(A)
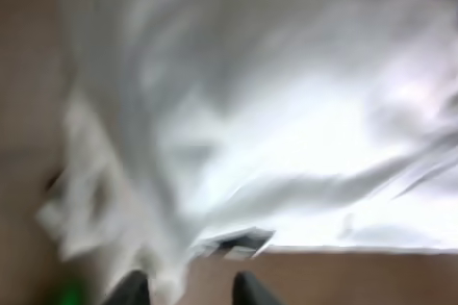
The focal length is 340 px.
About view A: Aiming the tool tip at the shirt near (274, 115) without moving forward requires 4.6 centimetres to the right and 1.5 centimetres up.
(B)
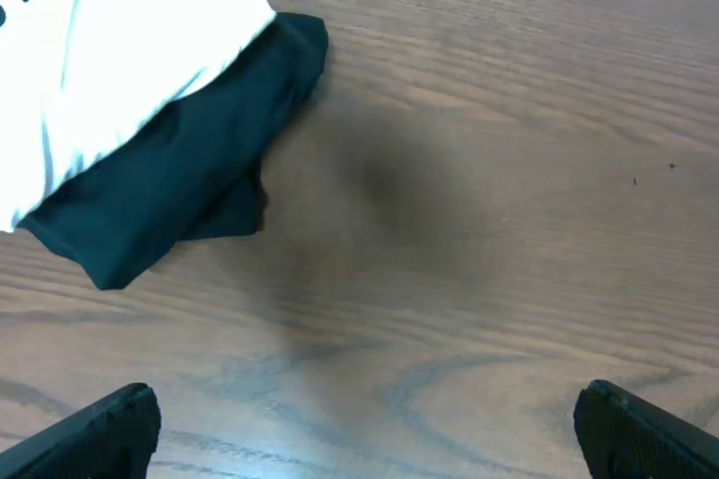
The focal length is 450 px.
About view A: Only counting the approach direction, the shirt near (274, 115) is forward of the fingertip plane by 11.2 centimetres.
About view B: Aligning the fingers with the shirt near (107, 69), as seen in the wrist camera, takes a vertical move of 5.7 centimetres up.
